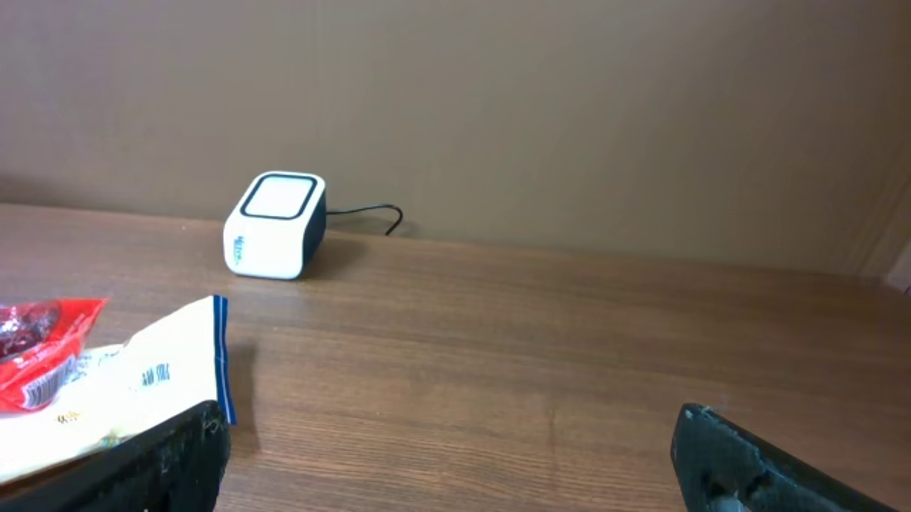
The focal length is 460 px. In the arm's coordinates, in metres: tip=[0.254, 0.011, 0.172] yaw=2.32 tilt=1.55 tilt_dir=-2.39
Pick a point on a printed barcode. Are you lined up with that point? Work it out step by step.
Printed barcode: at (39, 390)
Spot straight below the gripper: below the image
Error right in the image ≈ -0.242 m
Error up in the image ≈ 0.142 m
Image right, in the arm's axes = (cos(yaw), sin(yaw)) = (cos(2.32), sin(2.32)) = (-0.681, 0.732)
Image up, in the arm's axes = (-sin(yaw), cos(yaw)) = (-0.732, -0.681)
Move = error right × image right + error up × image up = -0.242 × (-0.681, 0.732) + 0.142 × (-0.732, -0.681) = (0.061, -0.274) m
Goal = tip + move = (0.254, 0.011) + (0.061, -0.274) = (0.315, -0.263) m
Length of the move = √(0.061² + (-0.274)²) = 0.281 m
Lined up (within 0.02 m)? 0.281 ≥ 0.02, so no
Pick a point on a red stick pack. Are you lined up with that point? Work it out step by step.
Red stick pack: at (46, 327)
Spot straight below the gripper: below the image
Error right in the image ≈ -0.272 m
Error up in the image ≈ 0.188 m
Image right, in the arm's axes = (cos(yaw), sin(yaw)) = (cos(2.32), sin(2.32)) = (-0.681, 0.732)
Image up, in the arm's axes = (-sin(yaw), cos(yaw)) = (-0.732, -0.681)
Move = error right × image right + error up × image up = -0.272 × (-0.681, 0.732) + 0.188 × (-0.732, -0.681) = (0.048, -0.327) m
Goal = tip + move = (0.254, 0.011) + (0.048, -0.327) = (0.302, -0.316) m
Length of the move = √(0.048² + (-0.327)²) = 0.331 m
Lined up (within 0.02 m)? 0.331 ≥ 0.02, so no
